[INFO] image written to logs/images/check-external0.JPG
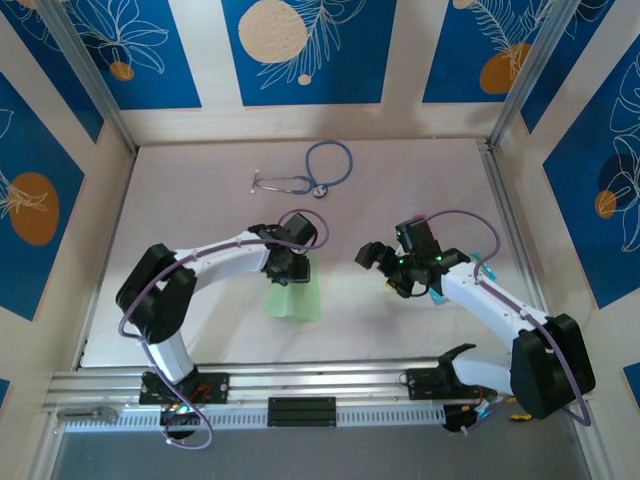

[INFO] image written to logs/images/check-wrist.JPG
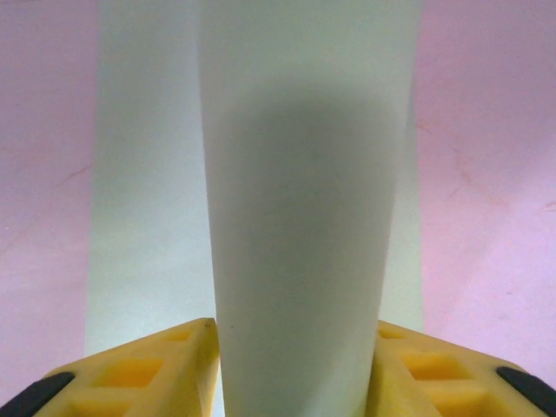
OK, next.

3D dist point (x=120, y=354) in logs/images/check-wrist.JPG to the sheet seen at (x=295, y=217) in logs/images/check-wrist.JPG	4.9 cm
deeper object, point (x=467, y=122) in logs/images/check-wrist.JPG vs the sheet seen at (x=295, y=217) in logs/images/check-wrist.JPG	point (x=467, y=122) in logs/images/check-wrist.JPG
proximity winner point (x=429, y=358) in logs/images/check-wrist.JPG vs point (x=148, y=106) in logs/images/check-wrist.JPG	point (x=429, y=358) in logs/images/check-wrist.JPG
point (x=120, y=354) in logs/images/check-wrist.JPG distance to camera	7.2 cm
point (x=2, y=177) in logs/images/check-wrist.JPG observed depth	10.2 cm
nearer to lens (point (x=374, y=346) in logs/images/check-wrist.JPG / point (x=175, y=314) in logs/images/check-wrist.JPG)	point (x=374, y=346) in logs/images/check-wrist.JPG
